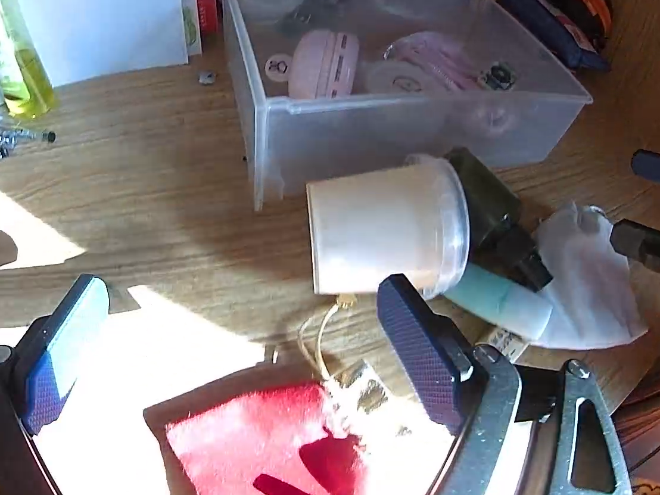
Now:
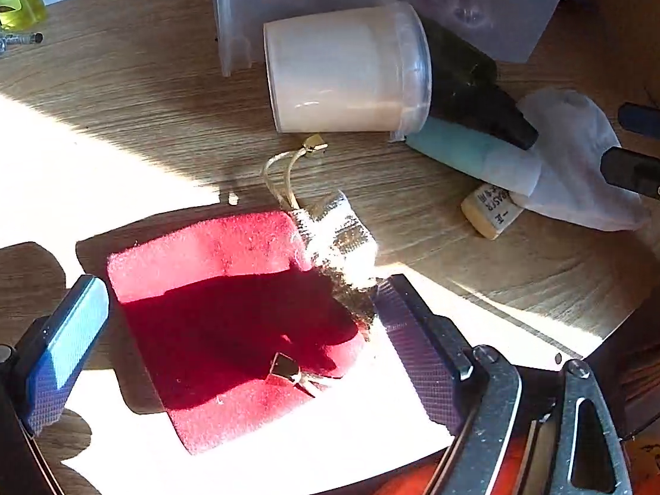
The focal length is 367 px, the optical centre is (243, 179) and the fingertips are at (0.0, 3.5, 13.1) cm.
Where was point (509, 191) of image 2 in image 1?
[521, 336]
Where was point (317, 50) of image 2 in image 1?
[361, 222]
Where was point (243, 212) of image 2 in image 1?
[280, 386]
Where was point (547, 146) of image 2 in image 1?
[559, 281]
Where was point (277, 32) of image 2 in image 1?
[321, 199]
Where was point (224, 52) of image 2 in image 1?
[257, 185]
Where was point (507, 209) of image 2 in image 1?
[514, 348]
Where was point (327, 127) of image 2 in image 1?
[365, 290]
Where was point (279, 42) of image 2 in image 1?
[324, 213]
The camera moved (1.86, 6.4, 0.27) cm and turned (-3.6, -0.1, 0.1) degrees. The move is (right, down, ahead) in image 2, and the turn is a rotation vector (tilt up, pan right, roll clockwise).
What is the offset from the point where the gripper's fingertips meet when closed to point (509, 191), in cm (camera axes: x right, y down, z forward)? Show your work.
Same point in image 1: (521, 336)
Lens distortion: too large to triangulate
Depth ≈ 13.8 cm
Right of the camera ≈ 12.4 cm
Down from the camera ≈ 0.6 cm
Offset = (right, down, depth) - fingertips = (12.4, 0.6, 13.8) - (0.0, 3.5, 13.1) = (12.4, -2.9, 0.7) cm
Would closing now pinch that exact spot? no
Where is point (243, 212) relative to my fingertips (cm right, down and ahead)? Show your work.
Same point in image 1: (280, 386)
Lens distortion: too large to triangulate
Depth ≈ 15.6 cm
Right of the camera = (x - centre x) × depth / focal length = (243 - 243) × 15.6 / 367 = 0.0 cm
Down from the camera = (y - centre y) × depth / focal length = (212 - 179) × 15.6 / 367 = 1.4 cm
Offset = (right, down, depth) - fingertips = (0.0, 1.4, 15.6) - (0.0, 3.5, 13.1) = (0.0, -2.1, 2.5) cm
Would closing now pinch that exact spot? no
